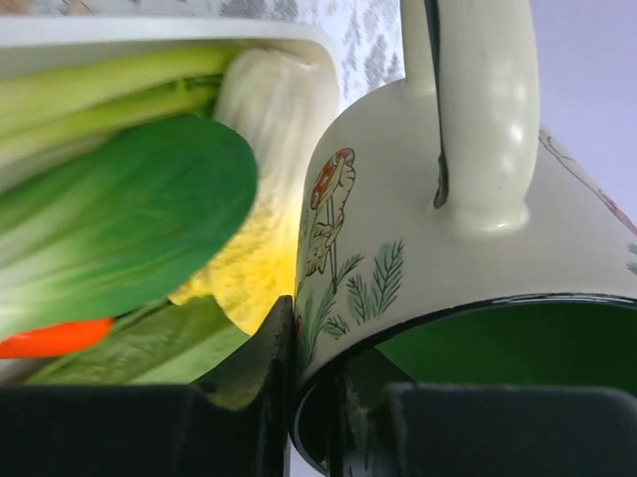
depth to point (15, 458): 2.9 cm
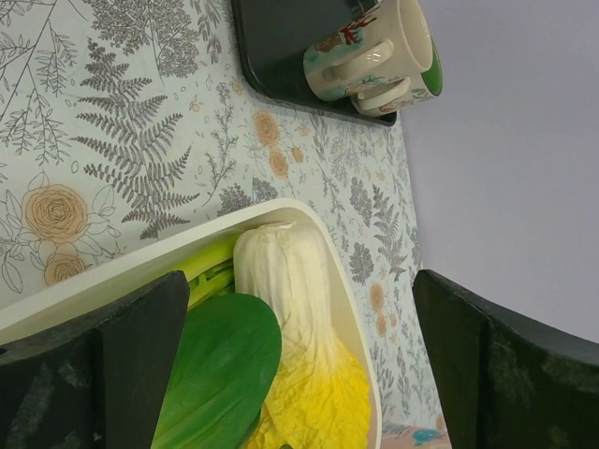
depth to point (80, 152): 28.9 cm
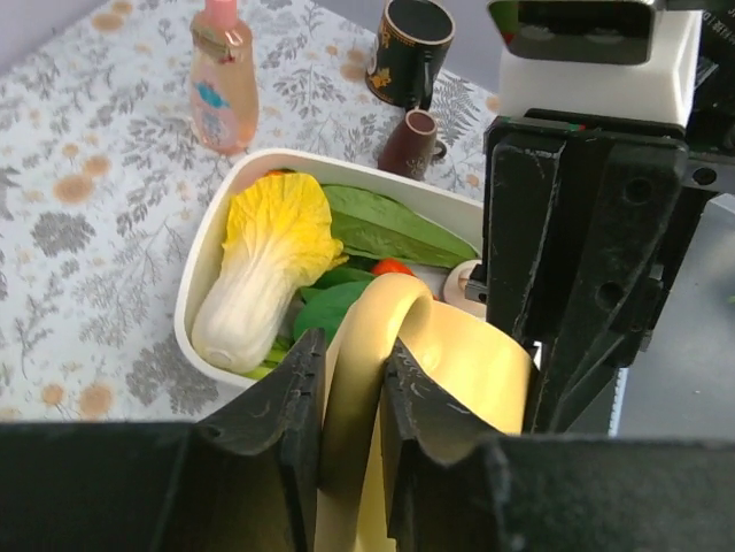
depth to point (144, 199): 57.2 cm
